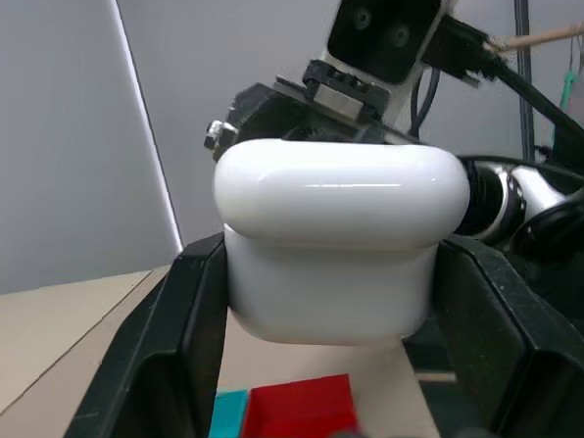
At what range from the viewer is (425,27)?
15.8cm

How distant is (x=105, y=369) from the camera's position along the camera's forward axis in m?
0.060

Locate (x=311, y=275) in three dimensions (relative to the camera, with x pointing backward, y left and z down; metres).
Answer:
(-0.087, -0.004, 0.013)

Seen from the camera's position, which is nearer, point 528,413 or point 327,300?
point 528,413

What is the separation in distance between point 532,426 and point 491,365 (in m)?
0.011

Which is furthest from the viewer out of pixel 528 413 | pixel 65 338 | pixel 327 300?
pixel 65 338

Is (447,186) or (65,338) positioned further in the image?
(65,338)

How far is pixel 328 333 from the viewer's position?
9.1 centimetres

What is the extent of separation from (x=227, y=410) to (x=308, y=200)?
256 millimetres

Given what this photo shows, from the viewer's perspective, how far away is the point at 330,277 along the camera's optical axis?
87 millimetres

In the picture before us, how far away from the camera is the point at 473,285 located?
0.245ft

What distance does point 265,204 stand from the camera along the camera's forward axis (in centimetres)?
7.5

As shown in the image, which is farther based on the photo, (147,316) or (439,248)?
(439,248)

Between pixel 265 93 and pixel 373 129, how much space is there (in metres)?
0.045

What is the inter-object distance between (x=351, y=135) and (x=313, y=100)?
0.021 metres

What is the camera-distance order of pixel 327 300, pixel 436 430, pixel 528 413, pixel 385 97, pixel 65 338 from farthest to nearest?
pixel 65 338, pixel 436 430, pixel 385 97, pixel 327 300, pixel 528 413

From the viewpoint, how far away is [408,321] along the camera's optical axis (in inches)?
3.54

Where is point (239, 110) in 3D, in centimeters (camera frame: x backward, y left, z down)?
(-14.8, 2.0, -4.2)

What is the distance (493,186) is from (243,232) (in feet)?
0.873

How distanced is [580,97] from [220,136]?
275 mm

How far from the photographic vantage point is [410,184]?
7.4cm

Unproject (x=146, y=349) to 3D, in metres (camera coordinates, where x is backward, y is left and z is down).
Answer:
(-0.061, 0.023, 0.021)

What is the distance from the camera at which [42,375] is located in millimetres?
414
